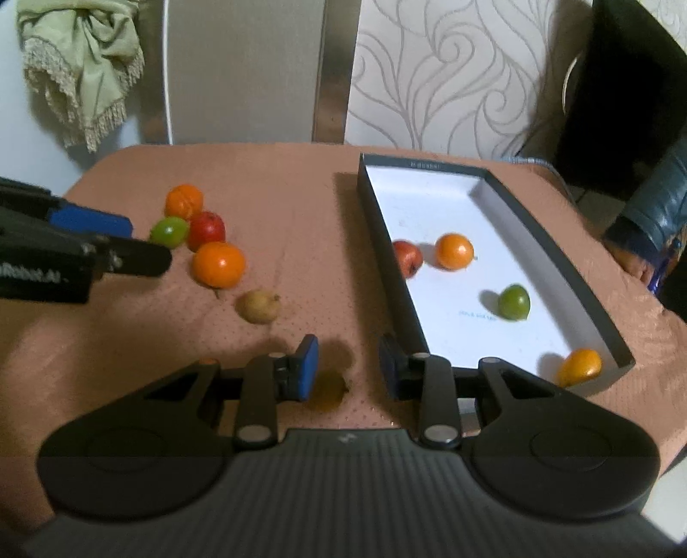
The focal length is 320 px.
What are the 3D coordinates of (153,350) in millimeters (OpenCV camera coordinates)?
(-129, 56, 176)

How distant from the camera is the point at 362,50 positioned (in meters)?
0.490

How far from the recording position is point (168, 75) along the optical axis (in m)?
0.427

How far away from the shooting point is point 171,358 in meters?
0.176

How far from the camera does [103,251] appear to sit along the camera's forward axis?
0.110 m

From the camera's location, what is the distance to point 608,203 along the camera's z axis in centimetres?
72.2

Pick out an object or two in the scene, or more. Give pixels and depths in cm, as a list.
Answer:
- tablecloth (279,180): 36.8 cm
- small yellowish fruit (329,388): 17.9 cm
- black box (558,274): 25.6 cm

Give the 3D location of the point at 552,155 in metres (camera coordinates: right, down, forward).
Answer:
(0.454, -0.249, 0.578)

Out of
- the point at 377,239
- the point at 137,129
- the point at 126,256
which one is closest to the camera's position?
the point at 126,256

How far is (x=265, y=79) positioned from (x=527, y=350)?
21.28 inches

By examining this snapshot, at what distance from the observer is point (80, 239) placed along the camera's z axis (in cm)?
9.0

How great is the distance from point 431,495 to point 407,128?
0.654m

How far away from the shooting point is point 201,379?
7.4 cm

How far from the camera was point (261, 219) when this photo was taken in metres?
0.301

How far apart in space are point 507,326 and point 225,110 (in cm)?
54.6

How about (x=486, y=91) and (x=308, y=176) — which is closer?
(x=308, y=176)

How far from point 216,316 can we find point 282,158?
28.8cm

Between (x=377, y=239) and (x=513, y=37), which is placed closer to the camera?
(x=377, y=239)
